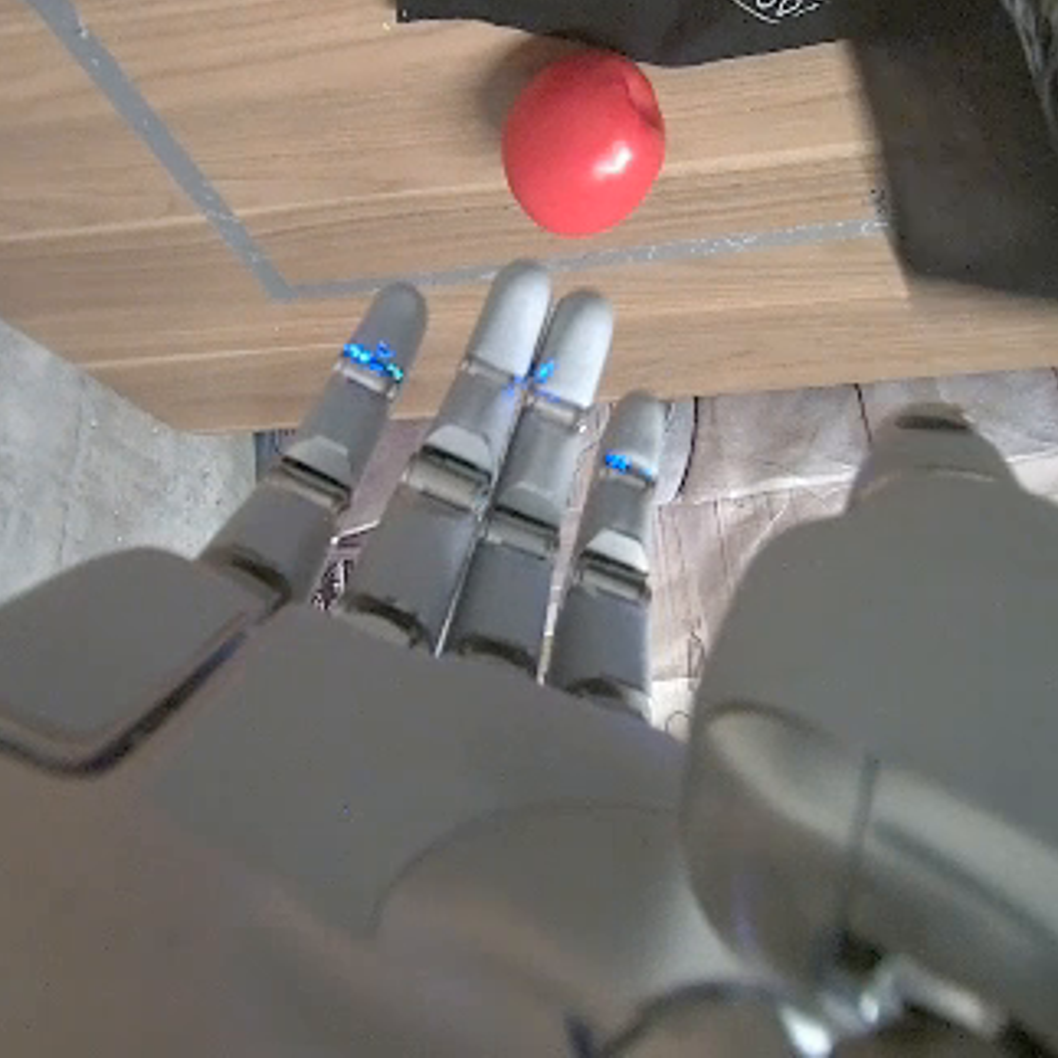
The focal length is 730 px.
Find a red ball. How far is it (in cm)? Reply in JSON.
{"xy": [581, 135], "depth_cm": 33.3}
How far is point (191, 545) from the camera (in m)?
0.811
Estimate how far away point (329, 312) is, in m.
0.572
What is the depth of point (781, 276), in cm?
55.2
